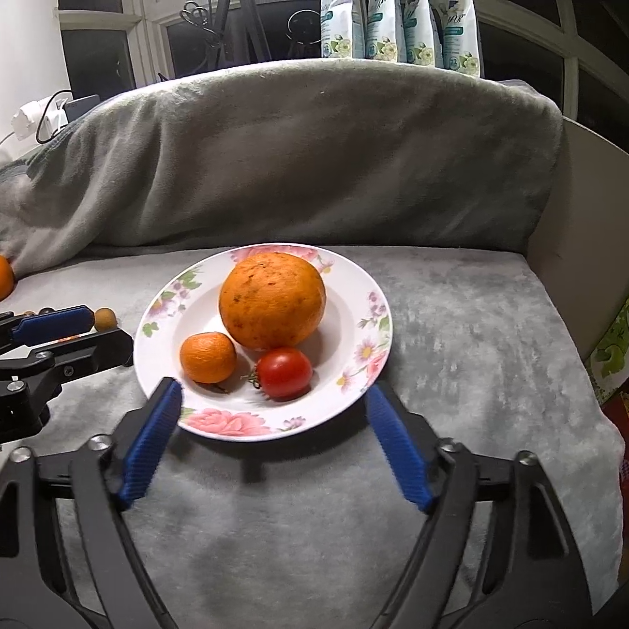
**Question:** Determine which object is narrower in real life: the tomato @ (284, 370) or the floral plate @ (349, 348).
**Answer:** tomato

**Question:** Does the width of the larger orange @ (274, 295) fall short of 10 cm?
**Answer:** yes

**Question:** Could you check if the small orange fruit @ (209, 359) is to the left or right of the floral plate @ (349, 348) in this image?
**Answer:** left

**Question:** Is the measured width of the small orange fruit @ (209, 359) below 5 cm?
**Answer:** yes

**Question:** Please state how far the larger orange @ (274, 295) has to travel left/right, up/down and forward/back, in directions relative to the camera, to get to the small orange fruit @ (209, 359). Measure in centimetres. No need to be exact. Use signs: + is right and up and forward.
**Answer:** [-4, -4, 0]

